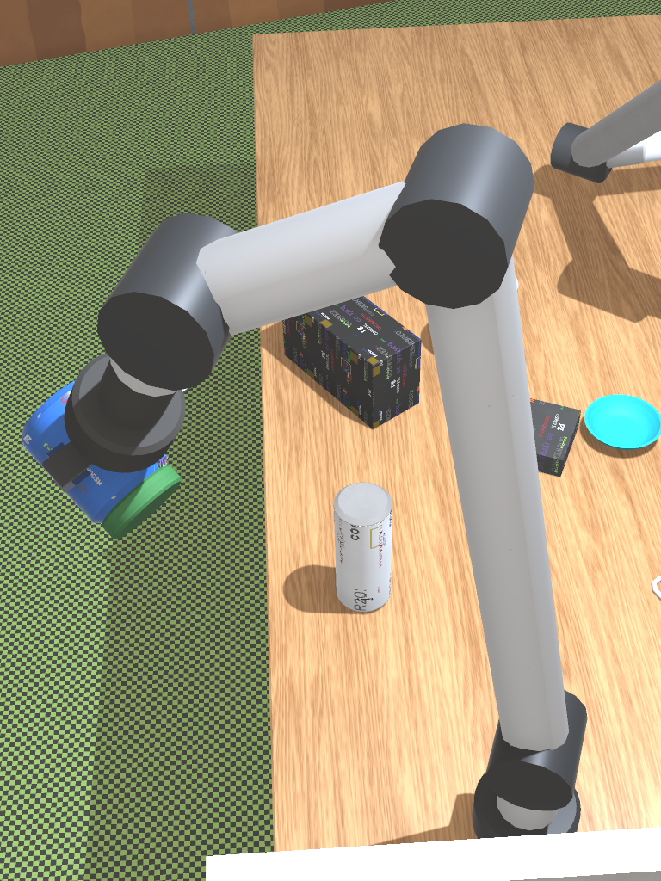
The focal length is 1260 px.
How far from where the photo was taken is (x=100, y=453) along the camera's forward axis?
2.599 feet

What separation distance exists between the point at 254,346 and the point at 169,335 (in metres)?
1.967

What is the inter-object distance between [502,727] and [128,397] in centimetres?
39.5

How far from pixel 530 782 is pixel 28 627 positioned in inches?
52.93

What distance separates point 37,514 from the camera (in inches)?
90.30

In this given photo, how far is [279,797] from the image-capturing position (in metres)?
1.077

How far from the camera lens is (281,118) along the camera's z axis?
6.112 ft

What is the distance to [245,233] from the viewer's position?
664 millimetres

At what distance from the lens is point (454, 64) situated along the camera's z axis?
1964mm

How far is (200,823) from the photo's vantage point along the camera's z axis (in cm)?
185.2

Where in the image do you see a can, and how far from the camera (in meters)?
[363, 545], 1.141 meters

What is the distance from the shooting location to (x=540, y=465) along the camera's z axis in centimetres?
133.3

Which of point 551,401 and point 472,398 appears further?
point 551,401

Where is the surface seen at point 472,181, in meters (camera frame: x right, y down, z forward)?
(0.070, -0.128, 0.619)

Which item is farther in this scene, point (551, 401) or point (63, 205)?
point (63, 205)

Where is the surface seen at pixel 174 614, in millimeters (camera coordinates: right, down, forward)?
(-264, 295, 2126)

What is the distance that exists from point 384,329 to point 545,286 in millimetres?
298

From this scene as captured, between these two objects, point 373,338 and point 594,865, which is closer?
point 594,865
